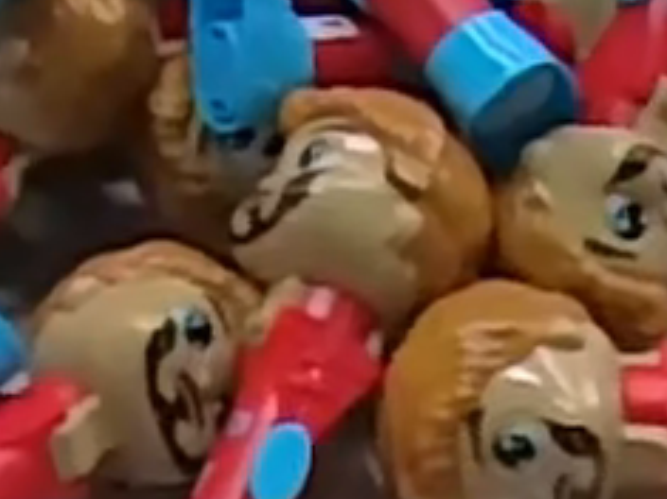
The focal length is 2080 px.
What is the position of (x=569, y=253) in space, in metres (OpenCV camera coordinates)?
(0.045, 0.001, 0.393)

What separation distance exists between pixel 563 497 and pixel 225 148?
4.21 inches

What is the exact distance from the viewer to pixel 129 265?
0.394m

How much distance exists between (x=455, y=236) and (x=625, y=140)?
39 millimetres

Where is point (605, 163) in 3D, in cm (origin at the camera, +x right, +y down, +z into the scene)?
(5.2, -1.7, 39.5)

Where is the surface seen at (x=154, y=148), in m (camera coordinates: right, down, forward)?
(-0.037, -0.021, 0.426)

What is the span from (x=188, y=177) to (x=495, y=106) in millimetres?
69

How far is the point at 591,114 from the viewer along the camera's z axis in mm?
415

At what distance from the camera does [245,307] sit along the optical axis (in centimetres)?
39.4

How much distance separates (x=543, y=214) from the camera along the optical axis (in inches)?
15.66

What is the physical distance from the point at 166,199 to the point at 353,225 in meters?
0.060

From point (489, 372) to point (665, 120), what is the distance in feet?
0.242

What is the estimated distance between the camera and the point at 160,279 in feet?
1.282

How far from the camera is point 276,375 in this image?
376 millimetres

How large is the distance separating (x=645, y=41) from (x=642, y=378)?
0.074 m

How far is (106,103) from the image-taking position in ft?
1.374

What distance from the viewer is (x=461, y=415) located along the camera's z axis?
0.365 metres

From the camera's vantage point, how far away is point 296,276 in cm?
38.8
